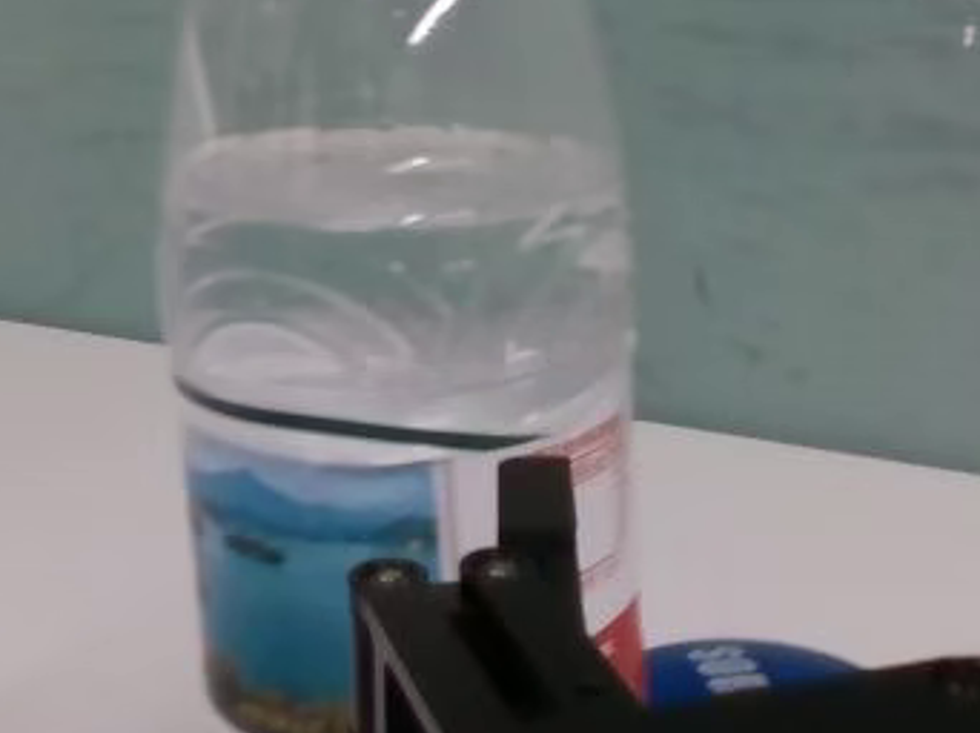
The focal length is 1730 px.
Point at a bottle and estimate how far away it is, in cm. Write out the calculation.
Position in the image: (396, 244)
Opposite edges: (162, 239), (625, 218)
Span in pixels = sqrt((625 - 162)**2 + (239 - 218)**2) = 463 px
Actual span ~ 6.0 cm
Depth = focal length * actual span / span in pixels = 1730 * 6.0 / 463 = 22.4 cm
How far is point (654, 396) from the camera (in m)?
0.558
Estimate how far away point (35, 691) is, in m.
0.405
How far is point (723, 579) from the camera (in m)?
0.448
